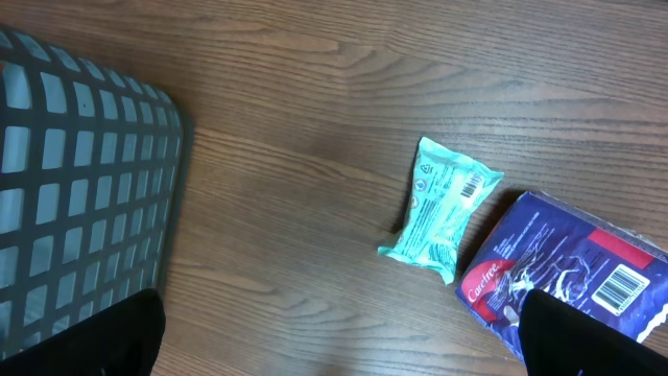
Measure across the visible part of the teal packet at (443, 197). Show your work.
Actual span ≈ 12.1 cm
Endpoints: (412, 265), (463, 154)
Span in the image = √((463 − 412)² + (265 − 154)²) = 122 px
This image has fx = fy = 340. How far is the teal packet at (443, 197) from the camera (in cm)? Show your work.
Depth = focal length × actual span / span in the image = 340 × 12.1 / 122 = 33.7 cm
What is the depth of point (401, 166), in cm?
35.9
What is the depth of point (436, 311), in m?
0.37
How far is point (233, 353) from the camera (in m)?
0.42
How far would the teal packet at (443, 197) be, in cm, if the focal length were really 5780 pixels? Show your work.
Depth = focal length × actual span / span in the image = 5780 × 12.1 / 122 = 573.3 cm
